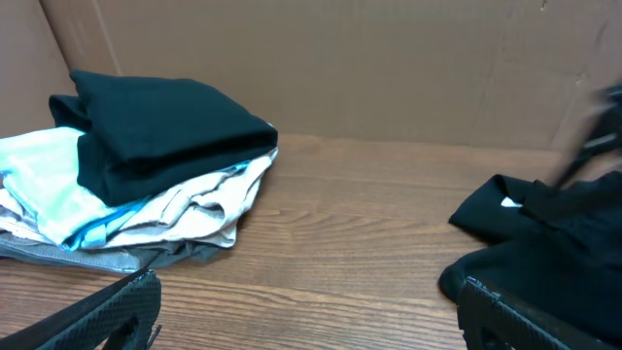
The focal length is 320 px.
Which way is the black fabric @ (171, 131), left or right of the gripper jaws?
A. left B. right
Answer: A. left
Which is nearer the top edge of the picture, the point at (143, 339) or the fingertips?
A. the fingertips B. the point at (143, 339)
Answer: A. the fingertips
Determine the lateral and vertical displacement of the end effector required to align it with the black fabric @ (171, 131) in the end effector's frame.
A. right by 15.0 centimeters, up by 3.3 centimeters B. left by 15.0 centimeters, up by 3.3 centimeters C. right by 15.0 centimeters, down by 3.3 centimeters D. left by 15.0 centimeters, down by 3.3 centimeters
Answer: D. left by 15.0 centimeters, down by 3.3 centimeters
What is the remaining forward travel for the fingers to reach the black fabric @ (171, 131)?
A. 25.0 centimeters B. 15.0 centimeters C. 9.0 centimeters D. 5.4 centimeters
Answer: A. 25.0 centimeters
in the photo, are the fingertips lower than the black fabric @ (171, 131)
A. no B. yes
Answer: B. yes
